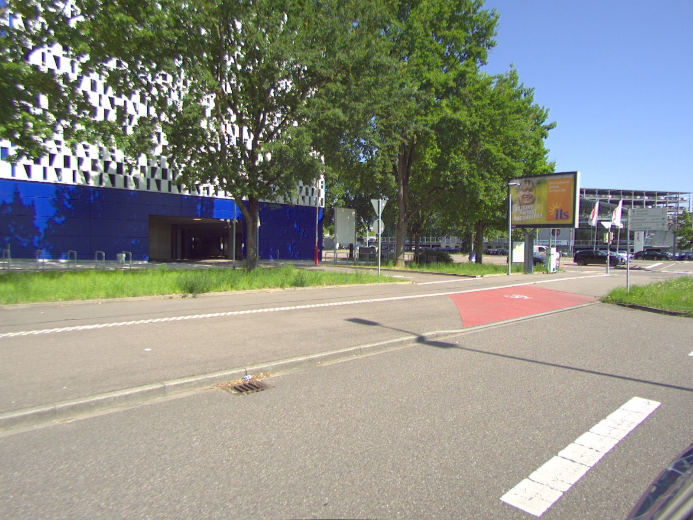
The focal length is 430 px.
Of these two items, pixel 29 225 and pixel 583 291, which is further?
pixel 29 225

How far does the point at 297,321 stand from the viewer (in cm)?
823

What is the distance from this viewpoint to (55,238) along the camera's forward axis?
24.0 m

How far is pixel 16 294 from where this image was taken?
9.30m

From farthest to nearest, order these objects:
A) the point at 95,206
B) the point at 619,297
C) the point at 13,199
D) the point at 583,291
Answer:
the point at 95,206 → the point at 13,199 → the point at 583,291 → the point at 619,297

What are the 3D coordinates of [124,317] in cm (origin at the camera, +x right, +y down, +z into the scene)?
(-417, 104, 794)

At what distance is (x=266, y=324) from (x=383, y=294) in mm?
5813

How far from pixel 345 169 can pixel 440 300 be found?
728 inches

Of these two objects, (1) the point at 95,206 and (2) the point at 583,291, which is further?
(1) the point at 95,206

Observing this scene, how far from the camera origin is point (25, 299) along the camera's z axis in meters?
8.73

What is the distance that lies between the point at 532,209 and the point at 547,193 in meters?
1.13

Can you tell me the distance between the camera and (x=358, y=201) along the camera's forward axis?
49.4 m

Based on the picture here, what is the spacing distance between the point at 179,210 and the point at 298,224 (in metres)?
10.8

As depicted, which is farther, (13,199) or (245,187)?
(13,199)

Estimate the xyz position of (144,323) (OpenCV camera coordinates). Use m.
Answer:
(-3.58, 1.07, 7.53)

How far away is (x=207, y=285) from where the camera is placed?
11.4m

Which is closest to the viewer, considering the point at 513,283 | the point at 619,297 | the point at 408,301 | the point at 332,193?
the point at 408,301

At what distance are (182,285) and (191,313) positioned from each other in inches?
104

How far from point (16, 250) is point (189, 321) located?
2115 cm

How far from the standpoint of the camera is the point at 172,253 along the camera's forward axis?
37868 mm

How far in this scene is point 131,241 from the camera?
27.1 meters

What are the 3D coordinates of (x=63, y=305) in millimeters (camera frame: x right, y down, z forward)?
(-6011, 932, 8986)

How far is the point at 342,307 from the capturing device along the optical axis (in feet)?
34.2
